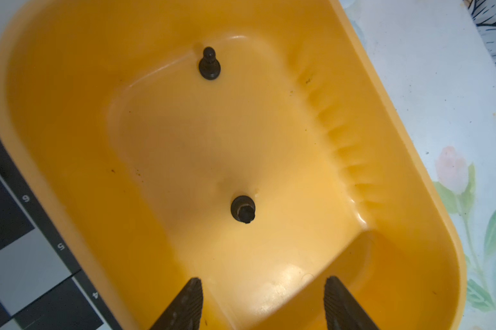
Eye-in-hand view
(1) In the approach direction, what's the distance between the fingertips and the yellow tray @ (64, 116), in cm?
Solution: 5 centimeters.
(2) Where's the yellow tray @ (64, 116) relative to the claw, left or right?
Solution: Left.
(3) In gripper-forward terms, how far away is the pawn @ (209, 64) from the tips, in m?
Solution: 0.11 meters.
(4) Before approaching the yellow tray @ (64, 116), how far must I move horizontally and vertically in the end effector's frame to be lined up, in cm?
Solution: Left 10 centimeters and up 6 centimeters.
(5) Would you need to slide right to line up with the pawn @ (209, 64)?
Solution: Nope.
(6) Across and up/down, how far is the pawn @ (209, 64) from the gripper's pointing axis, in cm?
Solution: Left 4 centimeters and up 8 centimeters.
